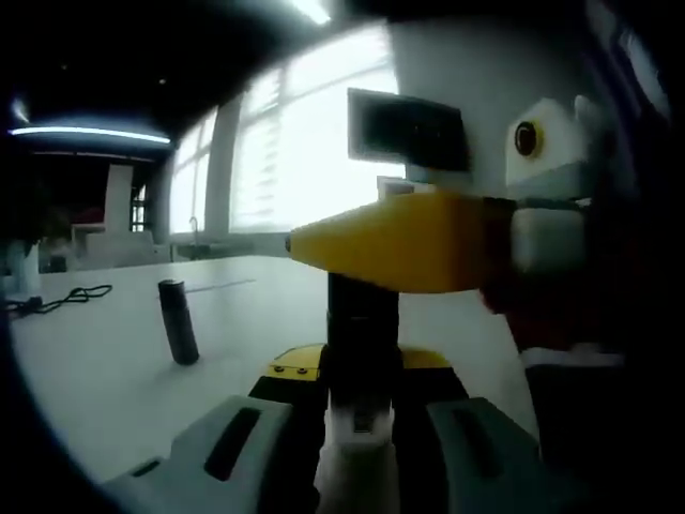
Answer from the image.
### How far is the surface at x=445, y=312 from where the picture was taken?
Approximately 33.9 cm

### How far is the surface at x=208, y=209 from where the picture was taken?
Approximately 237.2 cm

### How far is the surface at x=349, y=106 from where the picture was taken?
Approximately 86.2 cm

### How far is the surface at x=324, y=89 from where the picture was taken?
Approximately 144.7 cm

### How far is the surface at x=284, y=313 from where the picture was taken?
Approximately 34.0 cm

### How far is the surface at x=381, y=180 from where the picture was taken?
Approximately 98.2 cm

